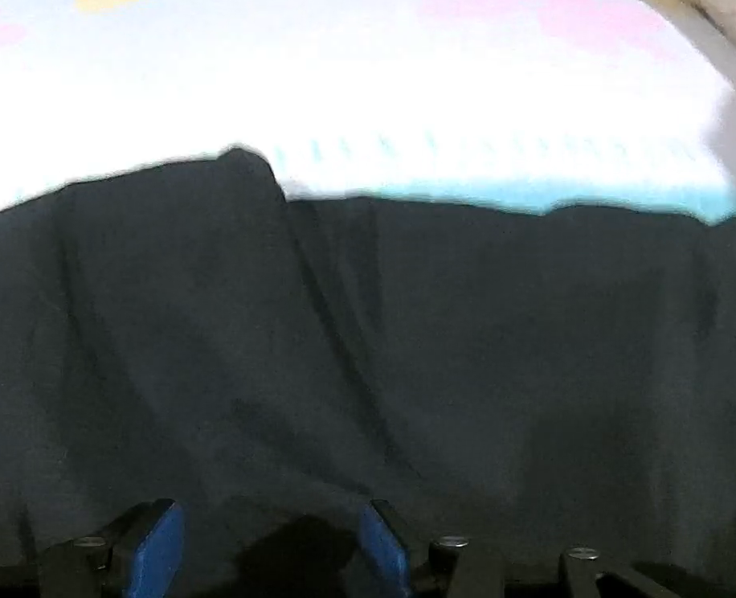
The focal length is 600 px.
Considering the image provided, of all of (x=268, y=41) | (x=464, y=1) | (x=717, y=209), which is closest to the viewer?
(x=717, y=209)

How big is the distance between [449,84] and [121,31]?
24.4 cm

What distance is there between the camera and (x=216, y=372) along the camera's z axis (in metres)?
0.17

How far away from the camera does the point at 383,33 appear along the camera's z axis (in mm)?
422

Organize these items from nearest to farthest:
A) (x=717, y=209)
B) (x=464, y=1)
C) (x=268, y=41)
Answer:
(x=717, y=209) < (x=268, y=41) < (x=464, y=1)

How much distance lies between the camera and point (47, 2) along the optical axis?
43.6 cm

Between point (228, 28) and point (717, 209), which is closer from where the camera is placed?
point (717, 209)

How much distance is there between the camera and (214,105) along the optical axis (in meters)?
0.34

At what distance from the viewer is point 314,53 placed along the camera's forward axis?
390 mm

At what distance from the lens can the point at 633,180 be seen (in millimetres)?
346

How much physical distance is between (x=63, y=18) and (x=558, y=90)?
392 mm

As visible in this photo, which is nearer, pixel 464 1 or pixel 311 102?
pixel 311 102

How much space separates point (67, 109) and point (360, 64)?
0.19 metres

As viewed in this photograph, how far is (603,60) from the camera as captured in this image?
1.489 ft

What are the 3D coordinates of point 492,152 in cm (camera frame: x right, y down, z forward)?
(7.4, -8.6, 33.8)

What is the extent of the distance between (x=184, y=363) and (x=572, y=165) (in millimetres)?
269

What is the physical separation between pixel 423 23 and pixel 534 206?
0.21 meters

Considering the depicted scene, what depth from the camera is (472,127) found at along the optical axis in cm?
35.1

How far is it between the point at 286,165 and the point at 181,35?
0.579ft

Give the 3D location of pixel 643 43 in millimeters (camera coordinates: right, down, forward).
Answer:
(275, -255, 505)

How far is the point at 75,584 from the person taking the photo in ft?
0.25

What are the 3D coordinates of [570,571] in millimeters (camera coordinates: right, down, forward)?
(34, 42, 85)
